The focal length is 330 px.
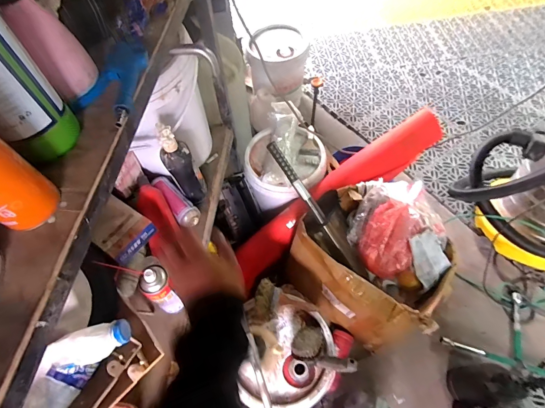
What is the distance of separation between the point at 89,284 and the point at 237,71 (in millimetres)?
898

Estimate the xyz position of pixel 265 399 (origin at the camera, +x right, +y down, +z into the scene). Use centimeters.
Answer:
(-1.6, 40.2, 68.8)

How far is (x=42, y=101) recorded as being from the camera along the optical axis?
0.359 m

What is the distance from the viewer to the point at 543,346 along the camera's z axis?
124.7 cm

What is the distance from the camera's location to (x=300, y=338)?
0.885 meters

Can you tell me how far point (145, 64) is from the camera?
1.546ft

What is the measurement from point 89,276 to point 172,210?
265 millimetres

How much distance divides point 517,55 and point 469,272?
1423 millimetres

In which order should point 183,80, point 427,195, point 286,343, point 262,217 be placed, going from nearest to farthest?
point 183,80
point 286,343
point 262,217
point 427,195

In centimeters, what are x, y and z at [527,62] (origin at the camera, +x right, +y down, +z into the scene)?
(140.8, -78.9, 197.2)

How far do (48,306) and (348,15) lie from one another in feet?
8.174

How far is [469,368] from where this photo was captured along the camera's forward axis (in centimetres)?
107.8

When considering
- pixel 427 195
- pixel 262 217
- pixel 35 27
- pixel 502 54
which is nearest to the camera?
pixel 35 27

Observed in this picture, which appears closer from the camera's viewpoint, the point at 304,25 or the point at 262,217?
the point at 262,217

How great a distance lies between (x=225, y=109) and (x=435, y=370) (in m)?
1.134

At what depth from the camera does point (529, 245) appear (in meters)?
1.277

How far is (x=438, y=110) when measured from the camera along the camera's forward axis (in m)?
1.815

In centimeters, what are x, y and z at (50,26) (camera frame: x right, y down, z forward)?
(-27.3, -21.9, 39.1)

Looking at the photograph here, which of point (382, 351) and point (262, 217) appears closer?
point (382, 351)

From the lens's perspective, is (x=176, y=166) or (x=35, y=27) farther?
(x=176, y=166)

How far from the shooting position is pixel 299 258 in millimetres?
1082

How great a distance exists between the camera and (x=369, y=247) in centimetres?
98.7

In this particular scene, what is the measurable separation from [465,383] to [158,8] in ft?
4.271
